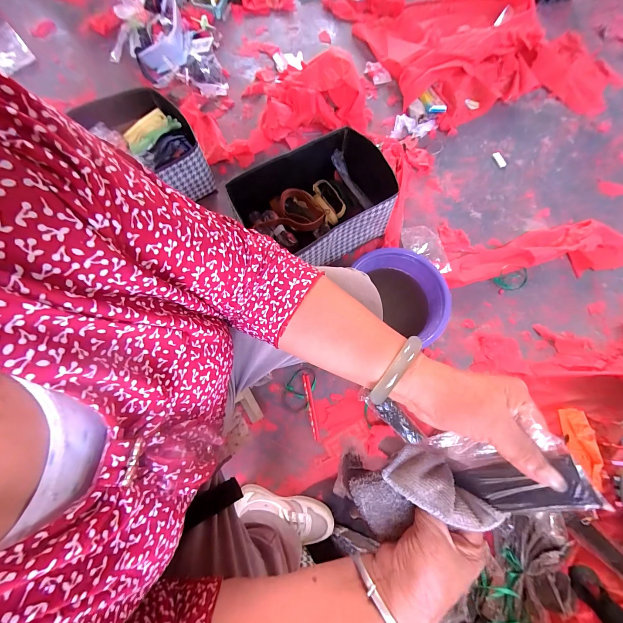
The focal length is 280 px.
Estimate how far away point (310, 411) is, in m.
0.766
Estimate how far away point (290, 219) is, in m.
0.821
